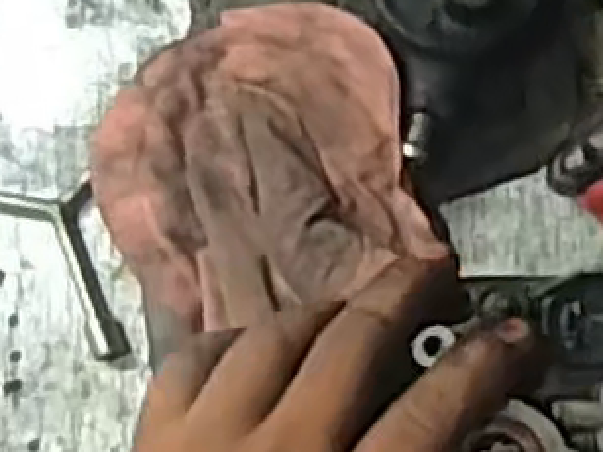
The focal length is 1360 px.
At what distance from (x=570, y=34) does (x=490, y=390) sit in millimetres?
234

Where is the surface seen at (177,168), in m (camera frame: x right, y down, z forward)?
(-0.055, -0.026, 0.605)

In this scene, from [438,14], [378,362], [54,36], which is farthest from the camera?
[54,36]

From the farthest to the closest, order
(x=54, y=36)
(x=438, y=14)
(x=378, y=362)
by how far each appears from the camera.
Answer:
1. (x=54, y=36)
2. (x=438, y=14)
3. (x=378, y=362)

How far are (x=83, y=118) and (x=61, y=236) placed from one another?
57 millimetres

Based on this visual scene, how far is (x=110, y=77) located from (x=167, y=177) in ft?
0.207

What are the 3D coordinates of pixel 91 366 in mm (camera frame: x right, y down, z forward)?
(-95, 63, 609)

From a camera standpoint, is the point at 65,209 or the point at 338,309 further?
the point at 65,209

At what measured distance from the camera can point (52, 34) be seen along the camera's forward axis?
640 mm

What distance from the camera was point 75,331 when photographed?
612 millimetres

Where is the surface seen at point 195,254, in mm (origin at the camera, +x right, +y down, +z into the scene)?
(-47, 13, 603)

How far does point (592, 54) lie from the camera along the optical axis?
0.603m

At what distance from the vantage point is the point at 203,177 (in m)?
0.603

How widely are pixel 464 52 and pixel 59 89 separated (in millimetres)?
192

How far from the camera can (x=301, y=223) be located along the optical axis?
22.33 inches

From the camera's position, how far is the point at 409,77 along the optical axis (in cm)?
57.4

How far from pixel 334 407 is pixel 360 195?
0.649 feet

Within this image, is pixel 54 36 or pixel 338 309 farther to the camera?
pixel 54 36

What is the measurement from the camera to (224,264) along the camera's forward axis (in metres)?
0.596

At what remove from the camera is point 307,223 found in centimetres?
56.8

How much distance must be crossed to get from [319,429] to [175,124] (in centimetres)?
23.4

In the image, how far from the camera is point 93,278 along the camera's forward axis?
61.4 cm
